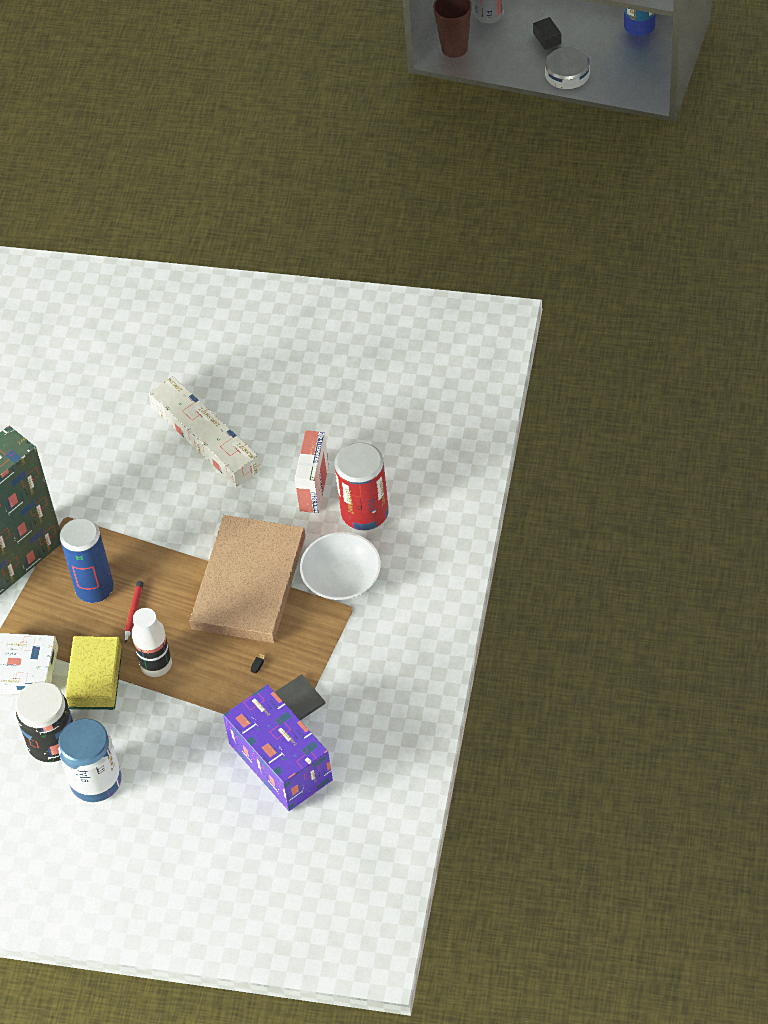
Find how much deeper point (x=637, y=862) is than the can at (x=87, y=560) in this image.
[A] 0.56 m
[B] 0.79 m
[A]
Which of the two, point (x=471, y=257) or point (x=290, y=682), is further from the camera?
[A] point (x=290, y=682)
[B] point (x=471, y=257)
[B]
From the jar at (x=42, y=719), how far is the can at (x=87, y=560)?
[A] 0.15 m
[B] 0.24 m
[B]
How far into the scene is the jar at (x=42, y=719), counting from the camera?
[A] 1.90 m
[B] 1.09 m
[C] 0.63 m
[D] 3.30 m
[D]
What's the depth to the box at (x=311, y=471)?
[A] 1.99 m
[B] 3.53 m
[B]
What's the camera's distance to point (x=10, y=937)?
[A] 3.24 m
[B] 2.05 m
[A]
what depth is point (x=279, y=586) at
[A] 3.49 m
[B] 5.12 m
[A]
